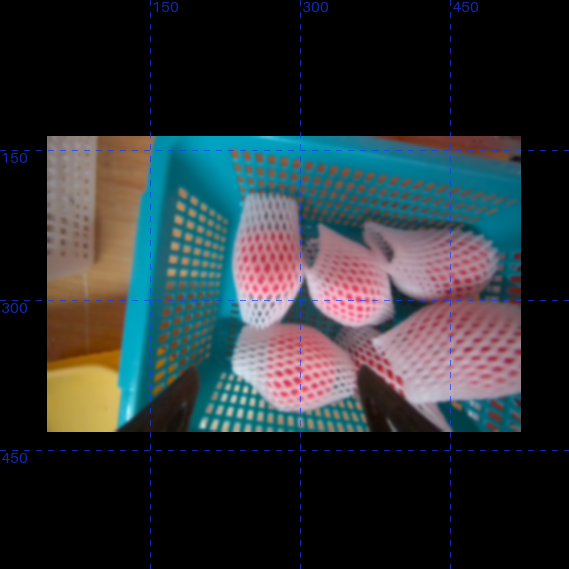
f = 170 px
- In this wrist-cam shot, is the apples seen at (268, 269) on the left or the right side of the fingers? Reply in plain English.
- Left, that's it.
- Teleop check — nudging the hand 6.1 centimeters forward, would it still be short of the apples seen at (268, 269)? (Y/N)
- Y.
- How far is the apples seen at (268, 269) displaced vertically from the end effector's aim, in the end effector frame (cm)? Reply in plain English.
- That's 2.7 centimeters up, gripper frame.
